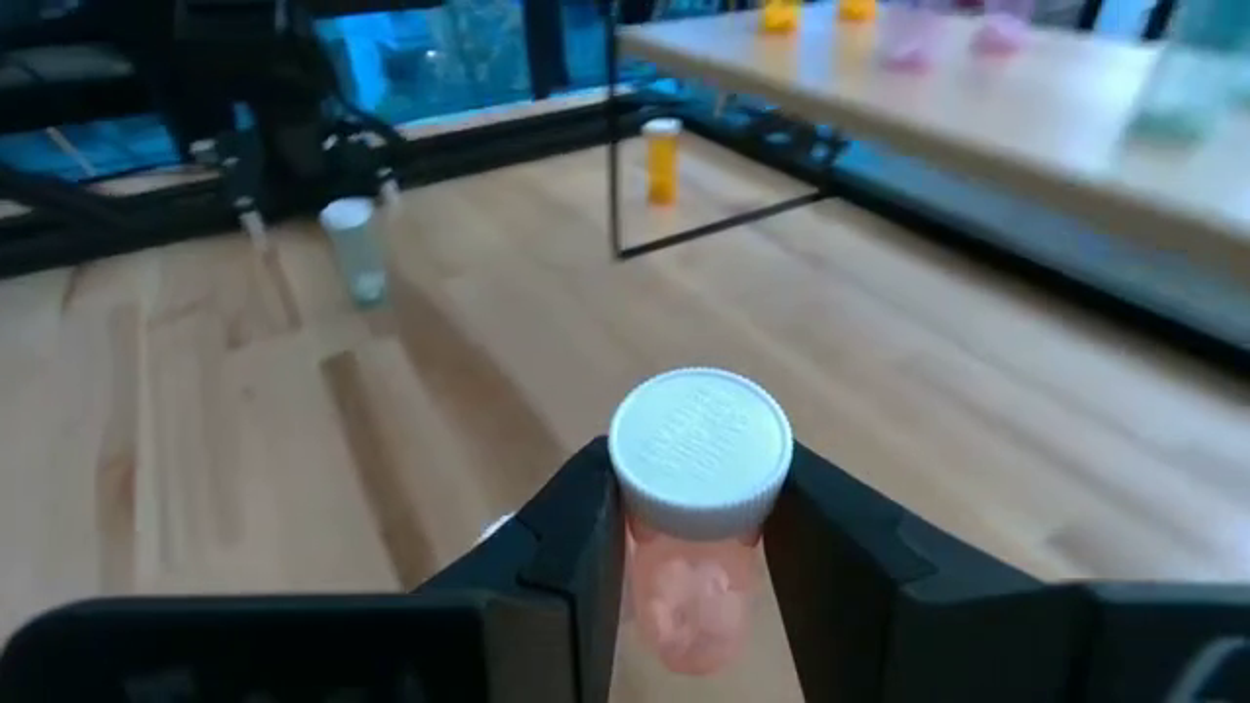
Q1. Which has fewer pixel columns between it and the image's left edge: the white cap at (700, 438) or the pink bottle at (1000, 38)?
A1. the white cap

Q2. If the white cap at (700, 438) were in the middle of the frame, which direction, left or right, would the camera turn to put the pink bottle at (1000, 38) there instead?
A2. right

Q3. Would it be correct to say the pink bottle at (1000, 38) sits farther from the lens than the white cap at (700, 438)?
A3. yes

